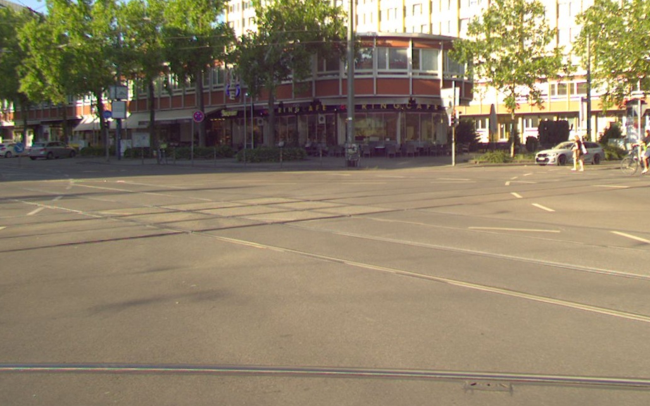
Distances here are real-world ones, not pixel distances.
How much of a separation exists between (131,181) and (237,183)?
1.67 m

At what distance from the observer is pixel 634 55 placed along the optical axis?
44.2 m

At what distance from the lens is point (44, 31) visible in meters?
64.8

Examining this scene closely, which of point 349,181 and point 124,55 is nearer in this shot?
point 349,181

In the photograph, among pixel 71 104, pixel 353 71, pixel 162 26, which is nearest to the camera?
pixel 353 71

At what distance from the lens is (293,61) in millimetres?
44347

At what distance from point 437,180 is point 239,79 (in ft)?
136

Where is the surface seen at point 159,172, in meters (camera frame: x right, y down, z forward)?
(-3.03, -0.57, 12.33)

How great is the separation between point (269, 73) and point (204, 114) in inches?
214

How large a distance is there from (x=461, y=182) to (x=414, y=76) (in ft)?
104

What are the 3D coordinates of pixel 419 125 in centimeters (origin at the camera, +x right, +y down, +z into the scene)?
(638, -508, 4228)

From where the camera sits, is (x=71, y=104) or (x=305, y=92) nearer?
(x=305, y=92)

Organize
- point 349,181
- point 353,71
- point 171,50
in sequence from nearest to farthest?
point 349,181 < point 353,71 < point 171,50

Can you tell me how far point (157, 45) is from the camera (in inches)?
1964

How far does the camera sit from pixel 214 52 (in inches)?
2065

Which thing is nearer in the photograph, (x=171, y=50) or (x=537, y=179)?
(x=537, y=179)

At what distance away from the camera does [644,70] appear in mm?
48958

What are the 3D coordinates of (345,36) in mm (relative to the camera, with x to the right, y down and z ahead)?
(1257, -10239, 39443)

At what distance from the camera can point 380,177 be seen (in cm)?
1113

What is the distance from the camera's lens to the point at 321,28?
3979cm

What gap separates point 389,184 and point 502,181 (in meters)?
2.03

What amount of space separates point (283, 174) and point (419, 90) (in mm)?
32884

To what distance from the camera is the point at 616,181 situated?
405 inches
